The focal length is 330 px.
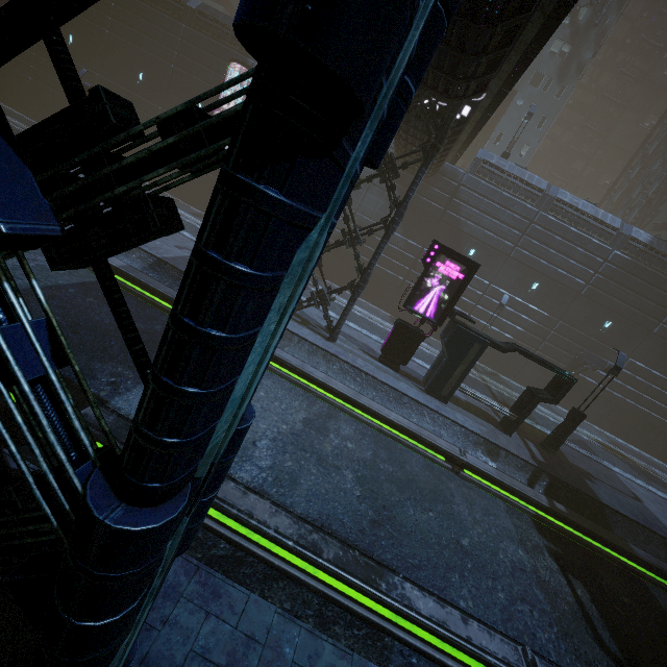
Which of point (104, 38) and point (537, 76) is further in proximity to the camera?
point (537, 76)

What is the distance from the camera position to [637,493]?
17094 millimetres

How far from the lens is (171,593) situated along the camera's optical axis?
4.34 metres

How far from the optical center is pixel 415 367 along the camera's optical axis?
18203 millimetres

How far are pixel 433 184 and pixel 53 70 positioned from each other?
32.8 meters

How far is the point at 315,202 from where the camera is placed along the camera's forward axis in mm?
1185

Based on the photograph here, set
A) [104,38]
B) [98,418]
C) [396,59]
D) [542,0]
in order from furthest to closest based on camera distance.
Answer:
[104,38], [542,0], [98,418], [396,59]

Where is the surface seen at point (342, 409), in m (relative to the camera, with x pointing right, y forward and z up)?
(0.33, 12.59, -2.85)

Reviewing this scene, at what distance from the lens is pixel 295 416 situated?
432 inches

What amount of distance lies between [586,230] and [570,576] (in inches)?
928

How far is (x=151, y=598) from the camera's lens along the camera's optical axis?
2.39 m

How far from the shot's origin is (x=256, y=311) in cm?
123

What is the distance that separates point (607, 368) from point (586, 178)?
49684 millimetres

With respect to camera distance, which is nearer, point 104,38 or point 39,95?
point 104,38

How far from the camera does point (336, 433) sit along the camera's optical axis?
442 inches

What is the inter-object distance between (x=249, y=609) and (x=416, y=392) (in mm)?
11487

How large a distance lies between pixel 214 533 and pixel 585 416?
16478 millimetres

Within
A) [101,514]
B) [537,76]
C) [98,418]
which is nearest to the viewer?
[101,514]

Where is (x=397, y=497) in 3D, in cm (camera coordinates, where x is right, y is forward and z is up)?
(189, 981, -483)

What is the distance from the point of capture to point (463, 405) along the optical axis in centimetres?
1633

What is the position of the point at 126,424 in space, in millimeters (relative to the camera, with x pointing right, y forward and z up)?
(-4173, 6727, -1839)

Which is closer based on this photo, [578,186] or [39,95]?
[39,95]

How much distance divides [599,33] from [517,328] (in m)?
30.9
